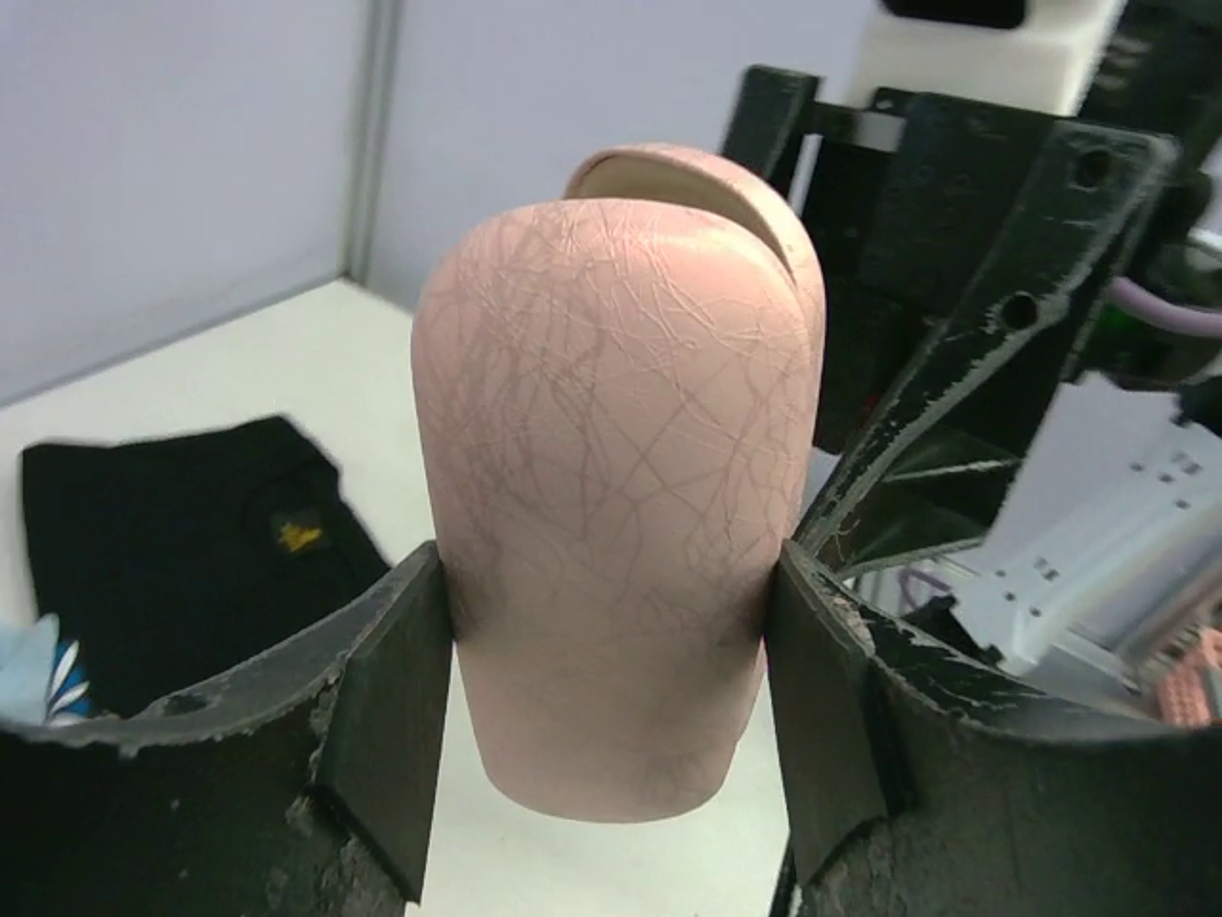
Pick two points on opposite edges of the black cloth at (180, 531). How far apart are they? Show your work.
Real size ≈ 22.5 cm
Edge pixels: (37, 604), (327, 458)
Size in the image = √((327 − 37)² + (604 − 458)²) = 325 px
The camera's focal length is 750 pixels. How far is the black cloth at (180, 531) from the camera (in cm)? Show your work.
Depth = focal length × real size / size in the image = 750 × 22.5 / 325 = 51.9 cm
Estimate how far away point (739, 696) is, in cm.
13.8
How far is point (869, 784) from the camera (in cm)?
7.6
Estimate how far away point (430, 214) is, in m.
0.896
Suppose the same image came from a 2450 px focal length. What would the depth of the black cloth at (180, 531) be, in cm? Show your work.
Depth = focal length × real size / size in the image = 2450 × 22.5 / 325 = 169.6 cm
